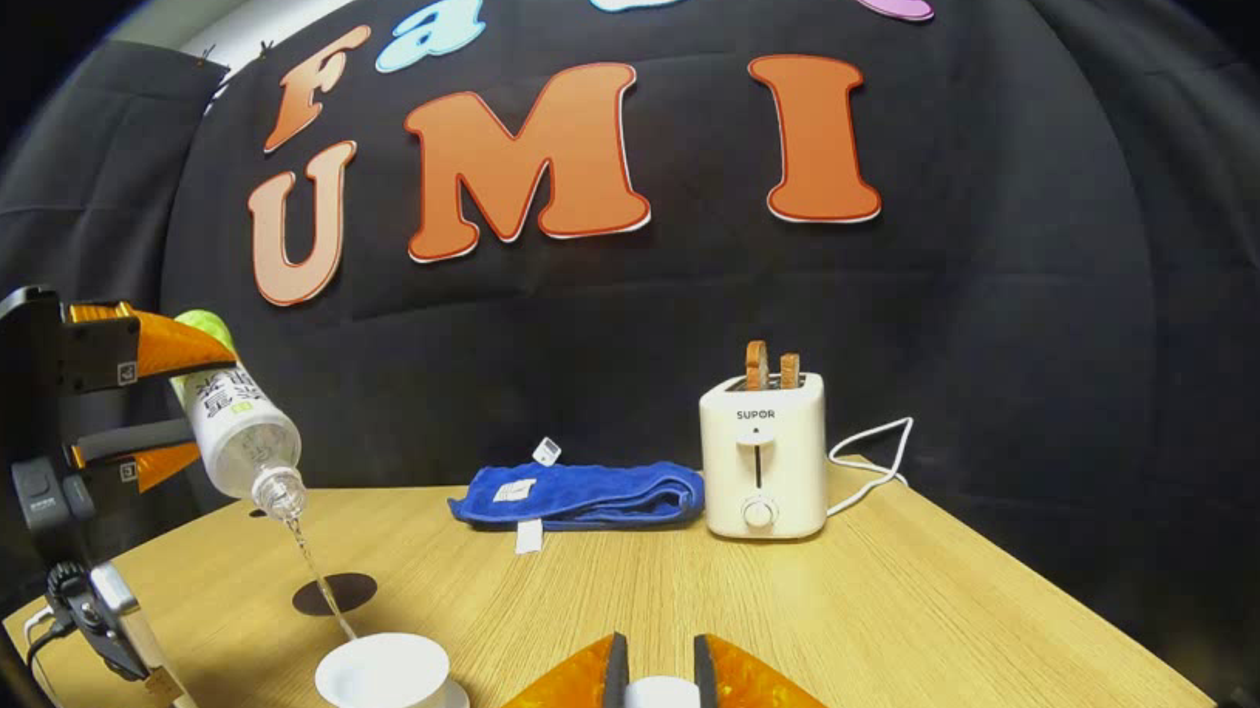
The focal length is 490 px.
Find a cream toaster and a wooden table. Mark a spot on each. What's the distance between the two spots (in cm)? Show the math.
Cream toaster: pixel (762, 456), depth ~ 45.2 cm
Wooden table: pixel (973, 659), depth ~ 22.7 cm
Difference across the image ~ 16.6 cm
Depth difference = 45.2 - 22.7 = 22.5 cm
Total distance = sqrt(difference across the image**2 + depth difference**2) = sqrt(16.6**2 + 22.5**2) = 28.0 cm
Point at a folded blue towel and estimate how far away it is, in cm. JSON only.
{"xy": [582, 492], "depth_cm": 59.7}
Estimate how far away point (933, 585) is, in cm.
32.8
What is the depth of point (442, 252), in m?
0.644
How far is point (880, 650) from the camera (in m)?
0.265
